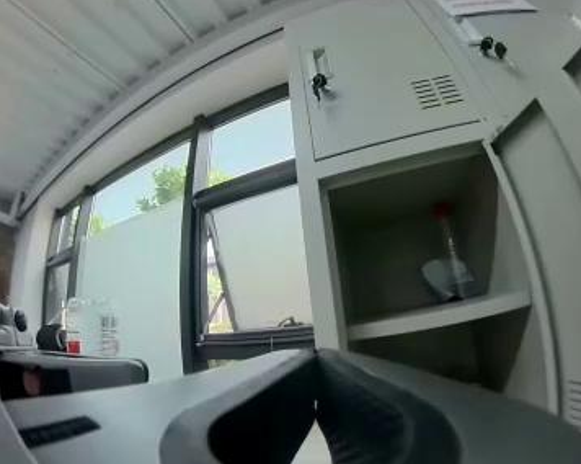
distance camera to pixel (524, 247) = 0.2 m.
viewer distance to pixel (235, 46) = 1.3 m.
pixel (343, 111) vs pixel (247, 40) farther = Pixel (247, 40).
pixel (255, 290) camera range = 1.3 m.
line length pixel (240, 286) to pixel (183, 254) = 0.4 m.
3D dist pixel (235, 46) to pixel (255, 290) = 1.4 m.
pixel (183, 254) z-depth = 1.3 m.
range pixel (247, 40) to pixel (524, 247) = 1.7 m.
